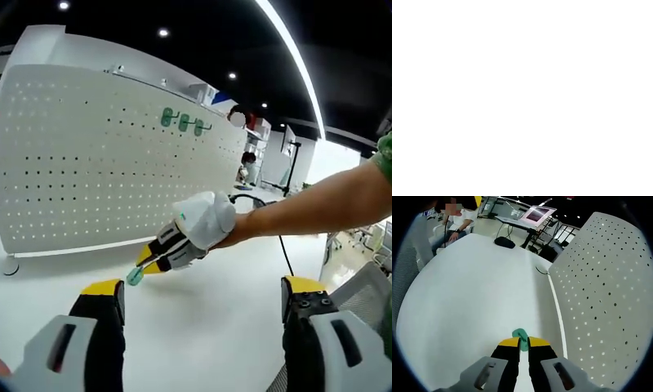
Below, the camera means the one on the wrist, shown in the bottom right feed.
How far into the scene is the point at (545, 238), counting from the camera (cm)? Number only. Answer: 379.2
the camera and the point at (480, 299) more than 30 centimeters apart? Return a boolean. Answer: False
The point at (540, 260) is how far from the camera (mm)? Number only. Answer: 417
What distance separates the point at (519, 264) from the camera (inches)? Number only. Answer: 11.7
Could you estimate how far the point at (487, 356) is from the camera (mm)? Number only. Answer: 104
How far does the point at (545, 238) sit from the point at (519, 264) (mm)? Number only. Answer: 4821
